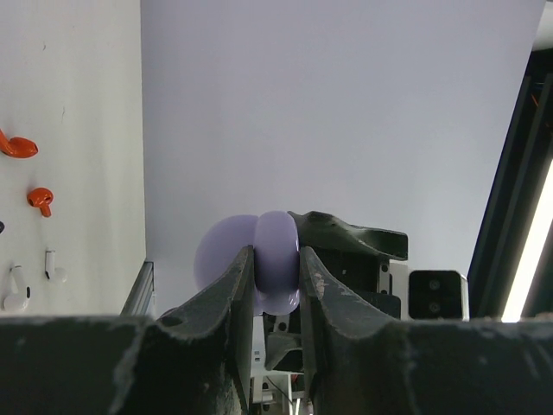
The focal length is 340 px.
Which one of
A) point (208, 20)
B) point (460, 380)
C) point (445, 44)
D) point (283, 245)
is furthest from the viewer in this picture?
point (445, 44)

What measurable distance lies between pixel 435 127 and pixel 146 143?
69.1 centimetres

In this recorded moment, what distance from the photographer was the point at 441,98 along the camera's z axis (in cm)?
82.1

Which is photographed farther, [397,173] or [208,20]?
[397,173]

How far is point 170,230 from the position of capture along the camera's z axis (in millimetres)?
799

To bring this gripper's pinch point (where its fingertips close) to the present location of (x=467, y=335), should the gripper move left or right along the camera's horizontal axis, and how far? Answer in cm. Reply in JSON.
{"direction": "right", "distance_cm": 2.1}

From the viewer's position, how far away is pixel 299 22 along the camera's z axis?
71.5cm

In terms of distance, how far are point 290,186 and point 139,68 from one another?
40.5 cm

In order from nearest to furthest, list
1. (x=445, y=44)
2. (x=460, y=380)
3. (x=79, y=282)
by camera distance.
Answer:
(x=460, y=380)
(x=79, y=282)
(x=445, y=44)

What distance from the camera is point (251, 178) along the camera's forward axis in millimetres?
797

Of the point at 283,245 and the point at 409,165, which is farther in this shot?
the point at 409,165

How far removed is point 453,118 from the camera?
843 millimetres

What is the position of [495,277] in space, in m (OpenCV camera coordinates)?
(1.370, 0.456, 2.139)

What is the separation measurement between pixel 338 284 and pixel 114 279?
0.487m

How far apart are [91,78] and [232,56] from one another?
39.8 centimetres

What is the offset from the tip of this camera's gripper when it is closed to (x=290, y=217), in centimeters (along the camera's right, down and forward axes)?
(0.6, -1.4, 0.6)

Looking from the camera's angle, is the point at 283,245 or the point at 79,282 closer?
the point at 283,245

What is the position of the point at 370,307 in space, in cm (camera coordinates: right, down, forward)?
(2.1, 2.4, 8.1)

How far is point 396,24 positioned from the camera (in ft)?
2.465

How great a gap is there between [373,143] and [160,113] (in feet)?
1.636

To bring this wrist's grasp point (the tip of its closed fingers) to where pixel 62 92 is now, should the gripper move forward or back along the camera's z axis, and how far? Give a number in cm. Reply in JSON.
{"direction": "forward", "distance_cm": 15.2}

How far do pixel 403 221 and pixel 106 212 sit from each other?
724mm

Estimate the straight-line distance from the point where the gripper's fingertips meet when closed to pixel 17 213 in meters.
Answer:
0.205

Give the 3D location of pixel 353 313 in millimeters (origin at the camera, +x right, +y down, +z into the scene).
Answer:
(16, 24, 77)

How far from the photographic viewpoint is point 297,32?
28.37 inches

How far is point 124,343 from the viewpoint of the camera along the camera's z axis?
0.105 feet

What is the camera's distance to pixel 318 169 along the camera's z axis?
32.21 inches
